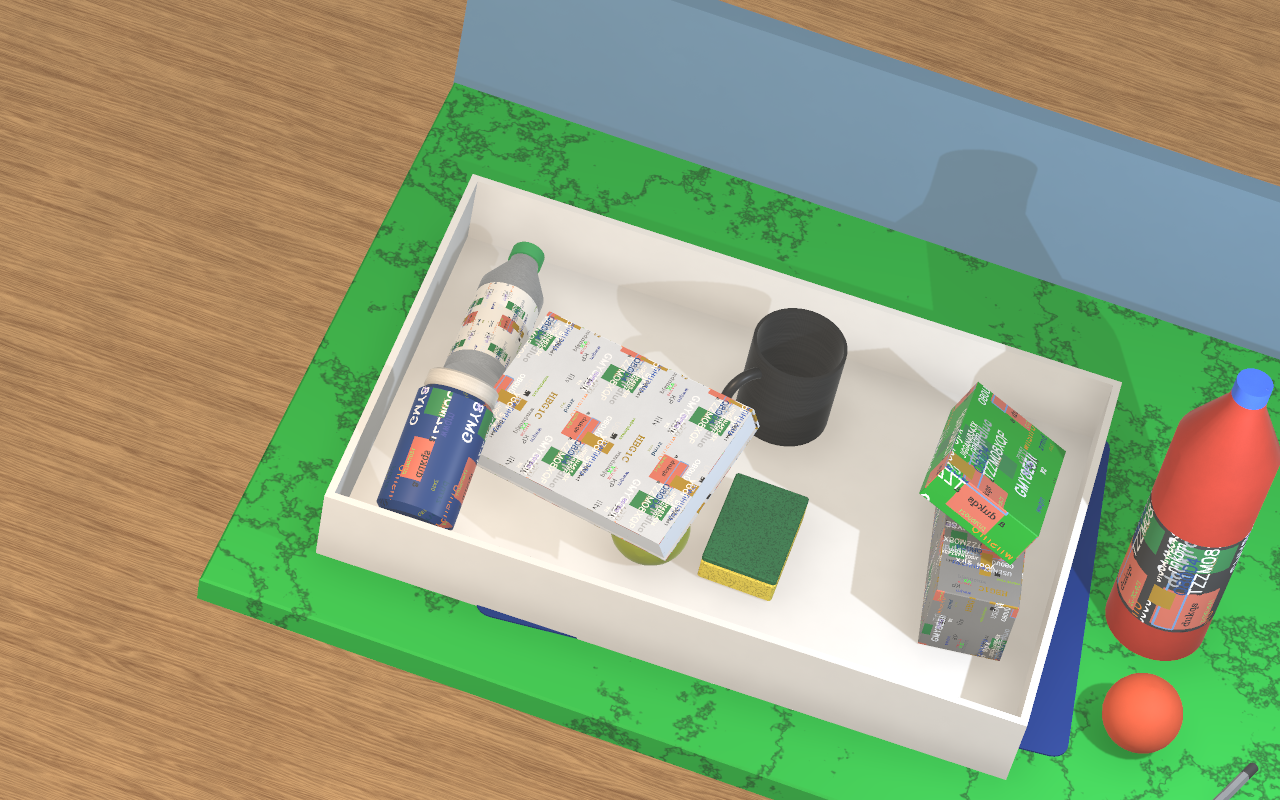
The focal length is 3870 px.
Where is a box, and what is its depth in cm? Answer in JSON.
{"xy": [993, 473], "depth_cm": 320.8}
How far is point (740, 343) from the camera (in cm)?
343.6
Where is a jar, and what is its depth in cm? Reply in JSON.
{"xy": [439, 448], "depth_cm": 317.3}
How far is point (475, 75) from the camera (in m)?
3.647
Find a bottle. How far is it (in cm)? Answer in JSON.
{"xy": [1196, 522], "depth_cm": 314.3}
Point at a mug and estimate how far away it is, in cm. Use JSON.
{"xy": [791, 375], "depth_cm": 330.0}
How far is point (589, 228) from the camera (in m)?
3.418
